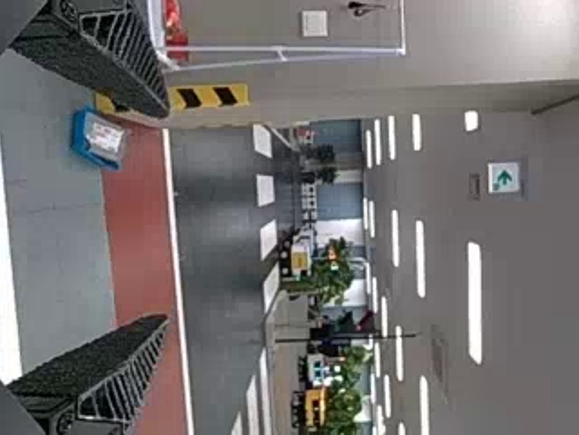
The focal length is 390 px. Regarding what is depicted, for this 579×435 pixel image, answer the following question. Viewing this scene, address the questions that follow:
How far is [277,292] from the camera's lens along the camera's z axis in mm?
8429

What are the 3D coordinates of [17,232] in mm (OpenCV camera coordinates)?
(-1028, 58, 1571)

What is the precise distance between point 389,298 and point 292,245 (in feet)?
8.918

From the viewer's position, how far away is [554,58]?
6.068 ft

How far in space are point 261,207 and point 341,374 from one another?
632.6 cm

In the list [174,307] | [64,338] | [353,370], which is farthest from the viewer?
[353,370]

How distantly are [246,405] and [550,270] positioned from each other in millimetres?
4040

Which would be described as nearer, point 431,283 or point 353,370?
point 431,283

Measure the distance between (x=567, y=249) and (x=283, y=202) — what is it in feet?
26.510

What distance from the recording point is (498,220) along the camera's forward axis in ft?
10.953

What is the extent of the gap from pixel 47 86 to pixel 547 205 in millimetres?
2960

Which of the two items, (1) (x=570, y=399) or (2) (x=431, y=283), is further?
(2) (x=431, y=283)

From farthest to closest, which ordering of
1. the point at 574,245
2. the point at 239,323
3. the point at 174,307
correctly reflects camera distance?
the point at 239,323 → the point at 174,307 → the point at 574,245

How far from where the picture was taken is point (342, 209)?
1318.2 cm

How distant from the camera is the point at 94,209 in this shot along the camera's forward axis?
6.811ft

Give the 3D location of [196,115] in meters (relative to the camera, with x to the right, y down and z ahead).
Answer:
(-0.552, -0.613, 2.399)

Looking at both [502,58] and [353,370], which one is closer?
[502,58]

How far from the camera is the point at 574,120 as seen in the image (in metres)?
2.194

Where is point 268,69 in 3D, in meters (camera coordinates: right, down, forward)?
(-0.103, -0.758, 2.021)

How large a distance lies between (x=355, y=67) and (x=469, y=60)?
57.8 cm

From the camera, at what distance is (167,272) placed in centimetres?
294.4

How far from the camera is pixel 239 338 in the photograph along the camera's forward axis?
497.5cm

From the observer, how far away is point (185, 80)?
205.8 cm
